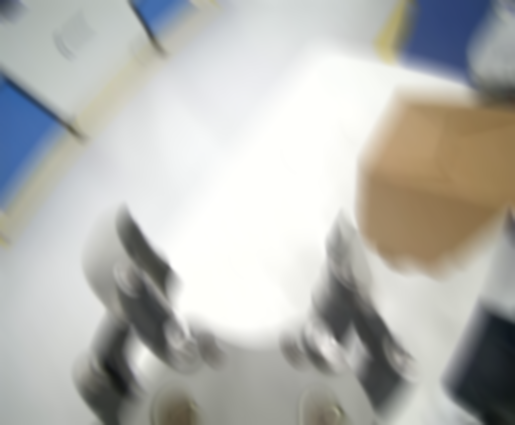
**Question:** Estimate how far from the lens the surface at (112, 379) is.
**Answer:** 2.4 inches

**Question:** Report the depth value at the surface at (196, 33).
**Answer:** 84.3 inches

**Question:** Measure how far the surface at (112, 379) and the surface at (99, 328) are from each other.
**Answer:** 63.6 inches

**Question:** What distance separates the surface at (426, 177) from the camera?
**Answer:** 4.2 inches

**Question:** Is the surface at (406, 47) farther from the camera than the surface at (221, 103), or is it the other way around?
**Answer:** the surface at (221, 103)

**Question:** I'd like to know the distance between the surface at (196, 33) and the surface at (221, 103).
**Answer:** 53.6 inches

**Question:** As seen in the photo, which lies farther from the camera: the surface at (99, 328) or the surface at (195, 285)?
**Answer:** the surface at (99, 328)

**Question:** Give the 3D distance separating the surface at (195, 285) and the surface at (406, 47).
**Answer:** 66.7 inches

